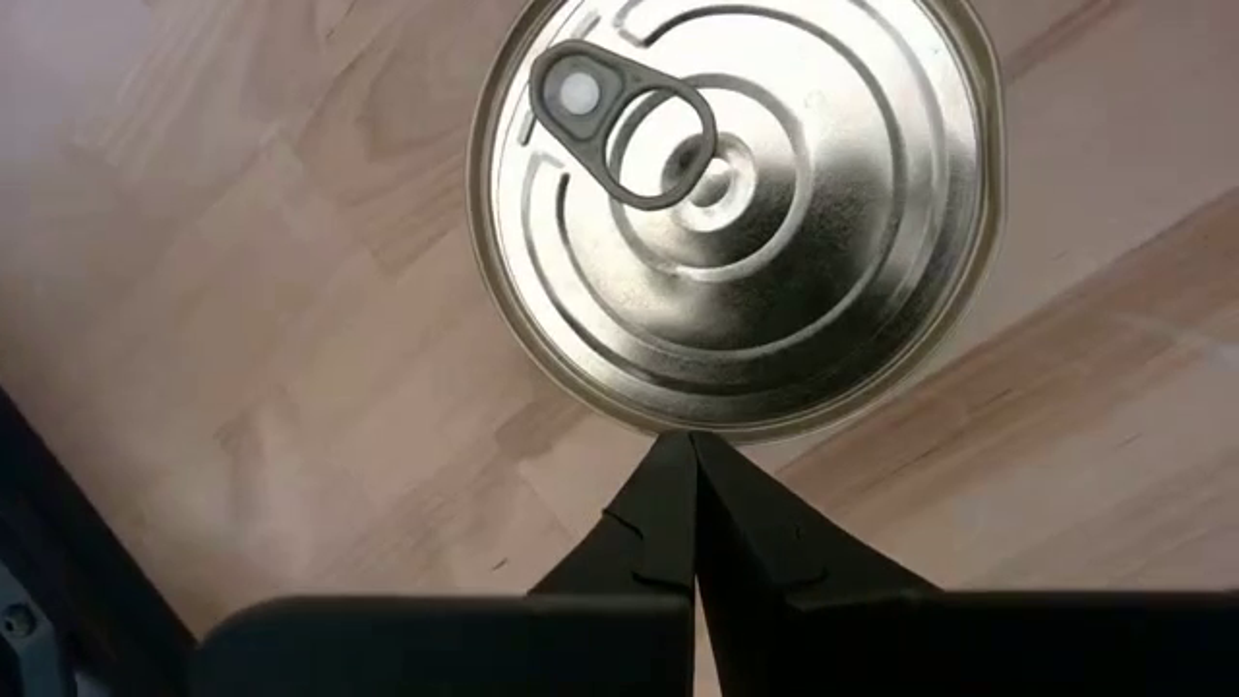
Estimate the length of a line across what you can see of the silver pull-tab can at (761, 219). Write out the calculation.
Actual span ≈ 12.1 cm
Edges: (471, 219), (1001, 219)
Span in pixels = 1001 - 471 = 530 px
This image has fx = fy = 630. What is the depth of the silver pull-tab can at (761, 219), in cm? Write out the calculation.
Depth = focal length × actual span / span in pixels = 630 × 12.1 / 530 = 14.4 cm
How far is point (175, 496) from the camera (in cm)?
19.5
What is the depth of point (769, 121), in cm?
13.8
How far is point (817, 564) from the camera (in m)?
0.061
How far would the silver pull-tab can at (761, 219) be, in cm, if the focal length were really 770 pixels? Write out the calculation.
Depth = focal length × actual span / span in pixels = 770 × 12.1 / 530 = 17.6 cm
